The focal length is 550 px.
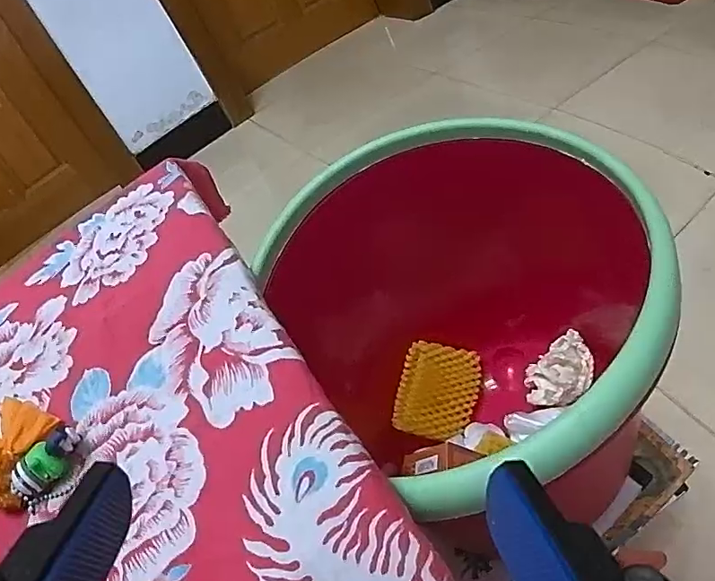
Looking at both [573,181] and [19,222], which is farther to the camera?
[19,222]

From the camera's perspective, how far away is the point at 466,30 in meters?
1.829

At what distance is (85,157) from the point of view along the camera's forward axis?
6.025 ft

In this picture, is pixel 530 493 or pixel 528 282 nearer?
pixel 530 493

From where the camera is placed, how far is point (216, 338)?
27.5cm

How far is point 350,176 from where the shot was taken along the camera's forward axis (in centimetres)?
36.1

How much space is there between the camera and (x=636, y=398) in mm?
190

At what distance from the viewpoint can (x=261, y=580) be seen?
0.175m

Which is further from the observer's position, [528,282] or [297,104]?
[297,104]

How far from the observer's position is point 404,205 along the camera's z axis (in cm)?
37.9

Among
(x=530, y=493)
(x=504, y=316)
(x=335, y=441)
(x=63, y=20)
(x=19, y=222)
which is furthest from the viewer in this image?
(x=19, y=222)

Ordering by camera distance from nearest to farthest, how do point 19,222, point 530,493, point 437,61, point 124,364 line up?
point 530,493
point 124,364
point 437,61
point 19,222

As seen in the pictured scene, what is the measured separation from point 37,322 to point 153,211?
126 millimetres

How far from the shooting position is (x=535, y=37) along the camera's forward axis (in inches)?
63.91

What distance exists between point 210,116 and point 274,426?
5.987 feet

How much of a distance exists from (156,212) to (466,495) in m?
0.322

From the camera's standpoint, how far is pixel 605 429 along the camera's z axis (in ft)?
0.616

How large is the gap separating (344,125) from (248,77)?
68.7cm

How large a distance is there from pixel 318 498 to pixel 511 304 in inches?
11.78

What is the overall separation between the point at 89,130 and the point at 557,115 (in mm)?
1439

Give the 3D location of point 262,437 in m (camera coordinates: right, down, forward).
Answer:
(-0.039, 0.061, 0.221)

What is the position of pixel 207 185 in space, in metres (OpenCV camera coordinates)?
(-0.144, -0.104, 0.517)

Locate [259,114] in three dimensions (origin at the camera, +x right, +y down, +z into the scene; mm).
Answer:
(-342, -639, 1897)
